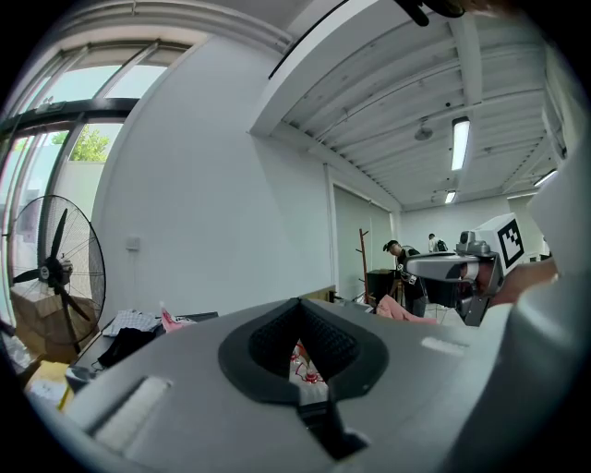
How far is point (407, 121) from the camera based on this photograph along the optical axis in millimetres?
1126

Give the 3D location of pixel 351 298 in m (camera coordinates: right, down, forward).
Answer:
(0.924, 1.141, 2.200)

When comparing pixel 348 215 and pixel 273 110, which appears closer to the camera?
pixel 273 110

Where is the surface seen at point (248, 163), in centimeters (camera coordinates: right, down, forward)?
(-43.6, -61.6, 112.5)

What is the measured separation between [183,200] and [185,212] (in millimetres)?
94

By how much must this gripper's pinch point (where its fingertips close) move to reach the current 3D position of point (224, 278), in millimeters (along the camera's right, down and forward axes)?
(-547, 281, 822)

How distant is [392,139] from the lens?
4.905 feet

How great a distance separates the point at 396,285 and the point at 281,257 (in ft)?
6.01

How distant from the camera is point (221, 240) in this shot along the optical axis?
0.95 m

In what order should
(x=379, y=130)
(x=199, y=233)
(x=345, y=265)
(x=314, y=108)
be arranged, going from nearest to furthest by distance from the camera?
1. (x=199, y=233)
2. (x=314, y=108)
3. (x=379, y=130)
4. (x=345, y=265)

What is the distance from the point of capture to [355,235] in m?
2.43

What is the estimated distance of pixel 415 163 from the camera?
190.5 cm

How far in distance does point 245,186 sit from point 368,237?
8.705 ft

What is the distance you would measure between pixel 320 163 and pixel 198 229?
1676 millimetres

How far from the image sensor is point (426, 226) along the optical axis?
11.163ft

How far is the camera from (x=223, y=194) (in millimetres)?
983

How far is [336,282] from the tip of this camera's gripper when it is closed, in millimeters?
1753

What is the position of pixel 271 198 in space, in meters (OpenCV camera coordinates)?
(-0.248, -0.323, 1.245)

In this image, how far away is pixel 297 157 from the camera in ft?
4.96

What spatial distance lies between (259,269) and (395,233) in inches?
174.34

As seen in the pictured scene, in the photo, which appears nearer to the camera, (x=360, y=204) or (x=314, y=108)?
(x=314, y=108)

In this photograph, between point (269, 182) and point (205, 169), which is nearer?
point (205, 169)

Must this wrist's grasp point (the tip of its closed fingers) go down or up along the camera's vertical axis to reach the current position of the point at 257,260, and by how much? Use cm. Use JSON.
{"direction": "down", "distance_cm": 17.5}

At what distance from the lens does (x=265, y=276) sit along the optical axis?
44.69 inches

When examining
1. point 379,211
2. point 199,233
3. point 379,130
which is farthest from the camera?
point 379,211

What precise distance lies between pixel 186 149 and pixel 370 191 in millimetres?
3029

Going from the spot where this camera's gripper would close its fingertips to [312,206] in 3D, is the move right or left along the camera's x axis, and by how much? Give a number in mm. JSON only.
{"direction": "right", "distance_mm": 159}
